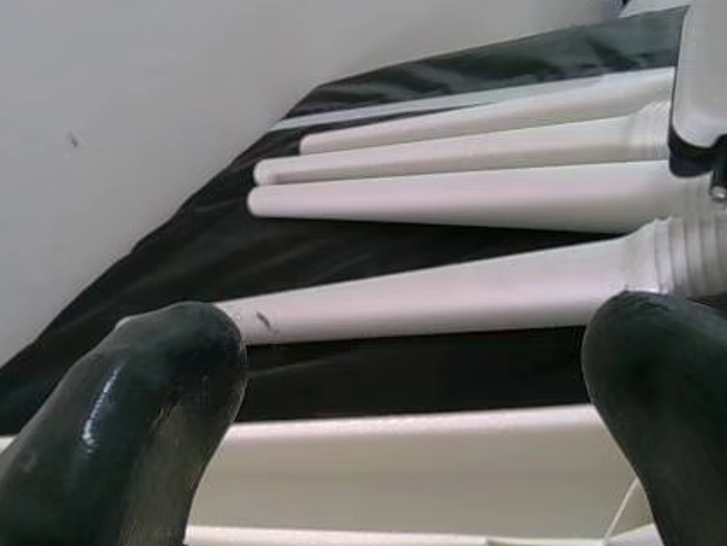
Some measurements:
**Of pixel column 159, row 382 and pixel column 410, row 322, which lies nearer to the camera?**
pixel column 159, row 382

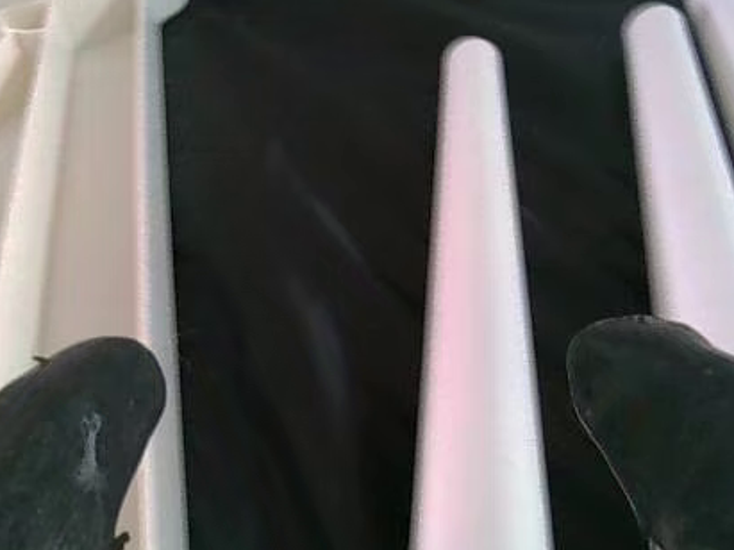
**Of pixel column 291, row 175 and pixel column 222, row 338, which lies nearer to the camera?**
pixel column 222, row 338

